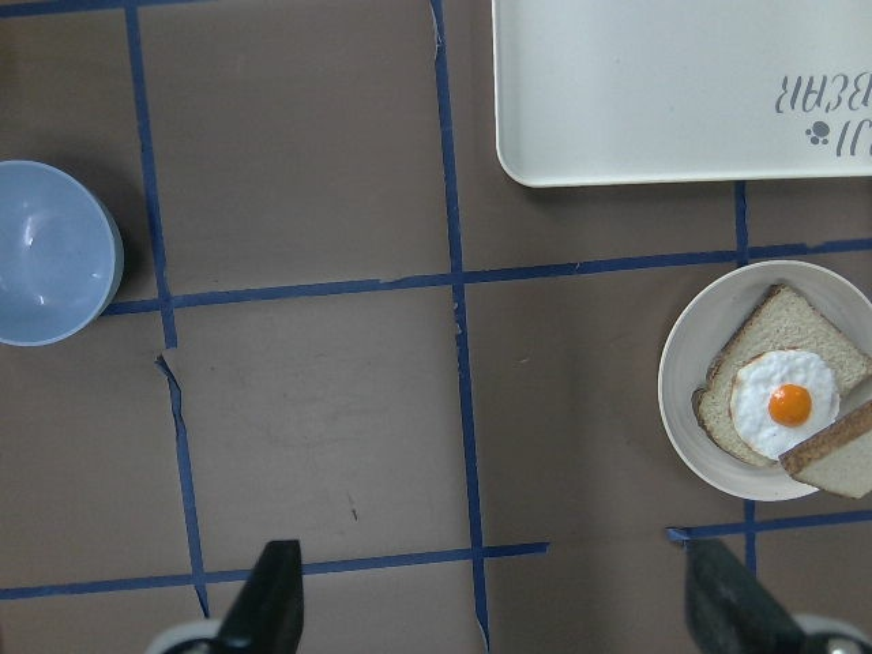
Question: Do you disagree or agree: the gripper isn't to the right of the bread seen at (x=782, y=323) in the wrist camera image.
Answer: Agree

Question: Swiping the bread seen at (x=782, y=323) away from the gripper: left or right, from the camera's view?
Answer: Right

